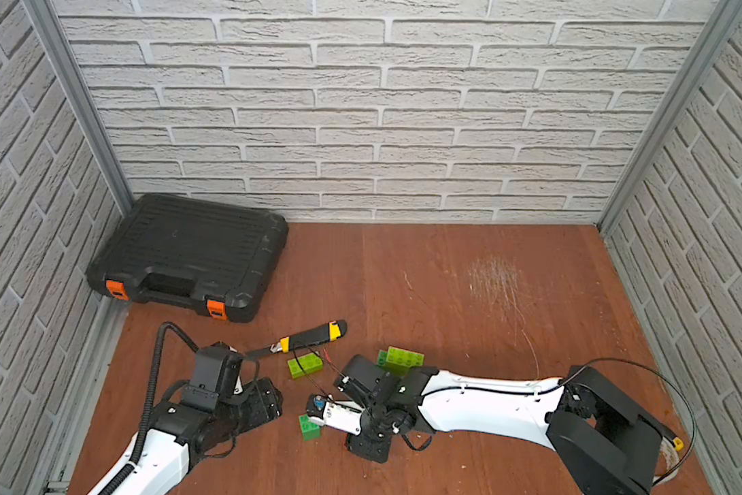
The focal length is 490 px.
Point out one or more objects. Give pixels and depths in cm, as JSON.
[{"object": "black plastic tool case", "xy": [174, 250], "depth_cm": 107.9}]
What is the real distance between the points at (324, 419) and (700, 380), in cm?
73.0
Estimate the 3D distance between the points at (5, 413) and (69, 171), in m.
0.465
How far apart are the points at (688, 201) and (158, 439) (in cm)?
103.7
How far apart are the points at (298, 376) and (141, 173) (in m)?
0.620
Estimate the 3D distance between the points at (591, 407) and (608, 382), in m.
0.040
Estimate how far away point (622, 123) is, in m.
1.064
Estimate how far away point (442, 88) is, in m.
0.996
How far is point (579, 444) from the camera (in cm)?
46.3
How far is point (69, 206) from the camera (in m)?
0.984
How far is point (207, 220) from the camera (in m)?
1.134
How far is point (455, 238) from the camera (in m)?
1.214
